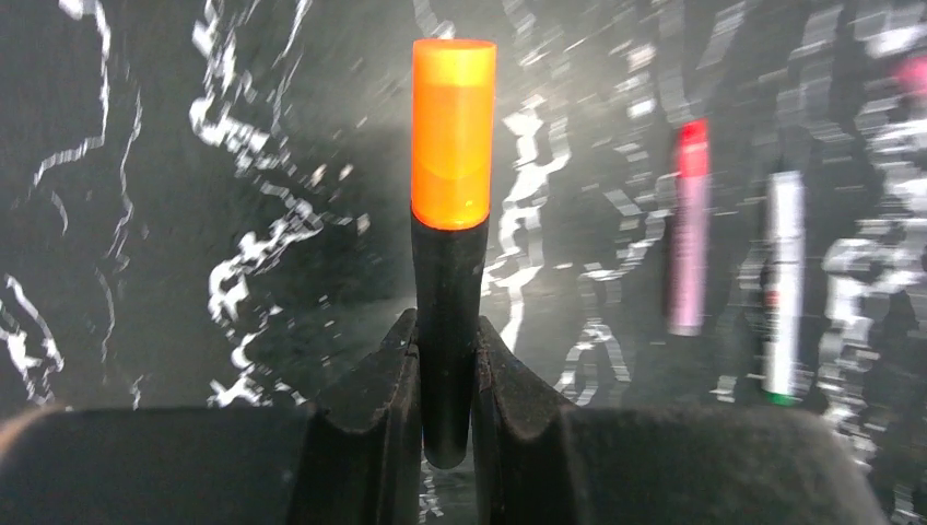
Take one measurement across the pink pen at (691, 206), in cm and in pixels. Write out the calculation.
True span ≈ 10.7 cm
Edge pixels: (683, 335), (697, 120)
Apparent span = √((697 - 683)² + (335 - 120)²) = 215 px
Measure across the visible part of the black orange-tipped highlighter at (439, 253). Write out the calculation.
True span ≈ 1.5 cm
Edge pixels: (414, 253), (485, 254)
Apparent span = √((485 - 414)² + (254 - 253)²) = 71 px
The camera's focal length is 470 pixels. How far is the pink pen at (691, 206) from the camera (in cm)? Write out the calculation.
Depth = focal length × true span / apparent span = 470 × 10.7 / 215 = 23.4 cm
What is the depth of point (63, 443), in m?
0.032
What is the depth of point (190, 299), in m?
0.209
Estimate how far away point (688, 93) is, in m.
0.220
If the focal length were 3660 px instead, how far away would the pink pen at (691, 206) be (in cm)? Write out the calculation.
Depth = focal length × true span / apparent span = 3660 × 10.7 / 215 = 182.1 cm
